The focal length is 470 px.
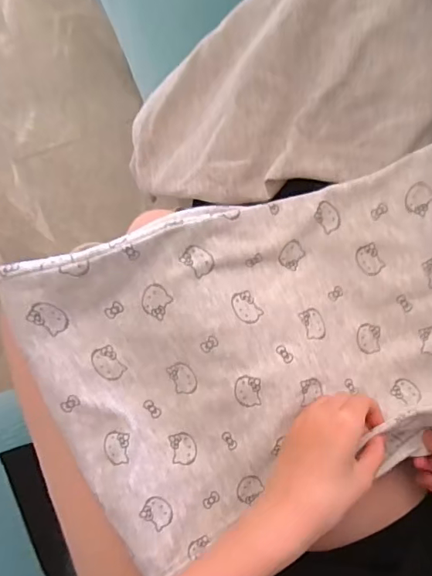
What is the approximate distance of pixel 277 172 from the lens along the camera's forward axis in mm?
451

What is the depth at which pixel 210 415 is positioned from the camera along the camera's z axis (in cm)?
35.9

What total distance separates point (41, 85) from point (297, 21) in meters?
0.671

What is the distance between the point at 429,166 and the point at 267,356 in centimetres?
19.1

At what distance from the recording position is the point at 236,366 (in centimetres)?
35.3

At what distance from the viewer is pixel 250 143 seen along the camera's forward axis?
0.469m

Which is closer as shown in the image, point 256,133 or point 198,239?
point 198,239

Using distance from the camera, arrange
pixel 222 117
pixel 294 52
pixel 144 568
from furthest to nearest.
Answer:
pixel 222 117 > pixel 294 52 > pixel 144 568

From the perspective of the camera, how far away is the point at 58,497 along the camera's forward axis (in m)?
0.404

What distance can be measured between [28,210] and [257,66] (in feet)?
1.982

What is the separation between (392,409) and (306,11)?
1.036 ft

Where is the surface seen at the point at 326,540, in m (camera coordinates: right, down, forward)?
(0.092, 0.213, 0.359)

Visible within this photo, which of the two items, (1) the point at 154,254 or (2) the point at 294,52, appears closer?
(1) the point at 154,254

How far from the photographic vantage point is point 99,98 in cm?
96.0

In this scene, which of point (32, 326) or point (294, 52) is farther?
point (294, 52)

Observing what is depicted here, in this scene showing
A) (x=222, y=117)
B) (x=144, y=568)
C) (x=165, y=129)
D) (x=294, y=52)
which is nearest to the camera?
(x=144, y=568)

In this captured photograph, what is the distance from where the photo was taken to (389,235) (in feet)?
1.214

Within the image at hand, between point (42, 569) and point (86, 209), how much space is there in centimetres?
63.6

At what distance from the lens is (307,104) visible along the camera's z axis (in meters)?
0.435

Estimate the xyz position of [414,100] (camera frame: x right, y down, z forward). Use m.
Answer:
(0.165, -0.149, 0.395)

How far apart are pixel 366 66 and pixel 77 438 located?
0.365m

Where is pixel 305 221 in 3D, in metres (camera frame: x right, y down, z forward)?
(0.073, -0.048, 0.378)

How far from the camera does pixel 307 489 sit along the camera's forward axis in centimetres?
26.5
